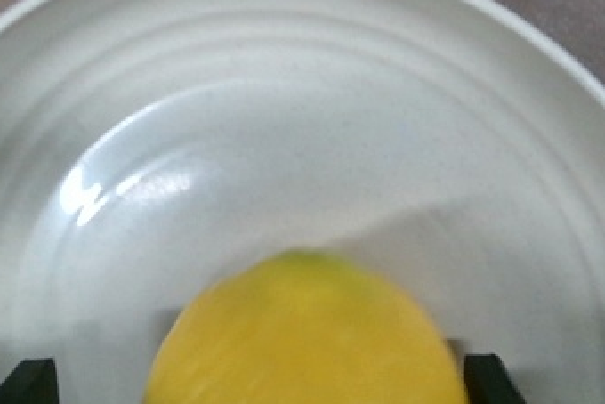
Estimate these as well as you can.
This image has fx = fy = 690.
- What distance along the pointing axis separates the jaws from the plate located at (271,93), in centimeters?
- 0.5 cm
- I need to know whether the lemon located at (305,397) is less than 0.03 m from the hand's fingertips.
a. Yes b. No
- b
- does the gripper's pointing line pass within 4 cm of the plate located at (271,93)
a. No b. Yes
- a
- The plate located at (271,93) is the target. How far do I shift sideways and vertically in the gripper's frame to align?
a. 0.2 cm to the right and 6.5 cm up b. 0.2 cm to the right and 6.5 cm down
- a
